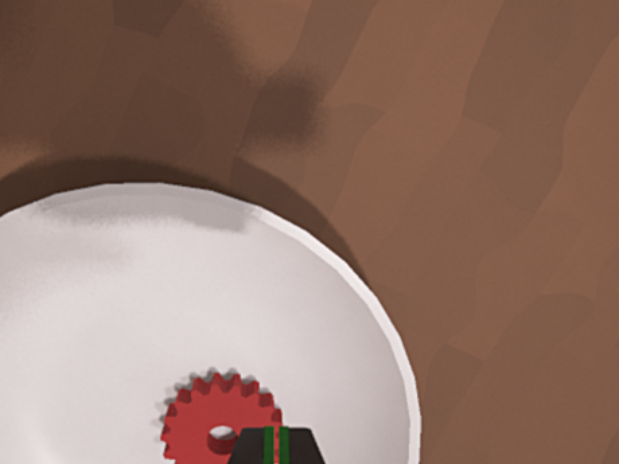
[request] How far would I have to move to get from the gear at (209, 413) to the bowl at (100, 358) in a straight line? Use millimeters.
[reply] 40 mm.
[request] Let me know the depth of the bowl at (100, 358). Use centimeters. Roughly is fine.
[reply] 19 cm.
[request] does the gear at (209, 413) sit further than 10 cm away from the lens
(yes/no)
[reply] Yes.
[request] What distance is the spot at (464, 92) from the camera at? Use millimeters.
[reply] 182 mm.
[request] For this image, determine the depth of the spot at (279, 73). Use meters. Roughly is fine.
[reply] 0.18 m.
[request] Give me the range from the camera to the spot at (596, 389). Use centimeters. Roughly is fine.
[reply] 21 cm.
